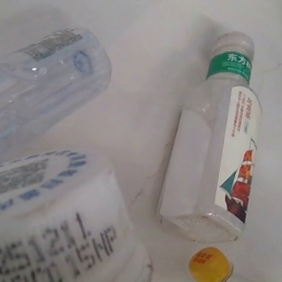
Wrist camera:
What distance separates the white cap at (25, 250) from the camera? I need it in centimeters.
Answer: 5.6 cm
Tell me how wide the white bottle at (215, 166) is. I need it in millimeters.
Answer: 66 mm
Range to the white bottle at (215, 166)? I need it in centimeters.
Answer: 28.3 cm
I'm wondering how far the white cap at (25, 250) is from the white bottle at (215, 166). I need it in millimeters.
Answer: 247 mm
